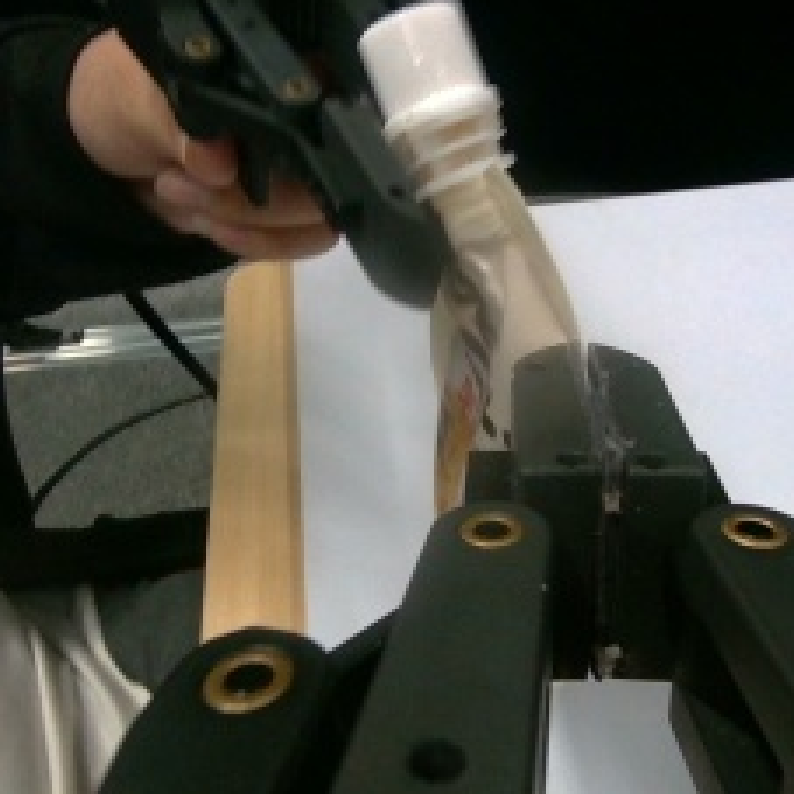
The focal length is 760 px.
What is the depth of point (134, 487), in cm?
117.6
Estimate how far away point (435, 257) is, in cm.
14.3
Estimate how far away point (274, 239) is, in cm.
25.6
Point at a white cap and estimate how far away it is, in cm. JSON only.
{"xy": [417, 54], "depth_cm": 15.4}
